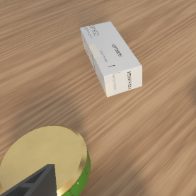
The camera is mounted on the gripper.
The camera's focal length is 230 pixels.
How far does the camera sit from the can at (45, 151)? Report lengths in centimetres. The z-distance from the camera to the can at (45, 151) is 25.4 cm.
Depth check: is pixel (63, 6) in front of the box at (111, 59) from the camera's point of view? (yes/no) no
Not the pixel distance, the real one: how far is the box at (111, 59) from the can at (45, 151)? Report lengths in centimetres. From the box at (111, 59) to the can at (45, 151) it is 15.3 cm.
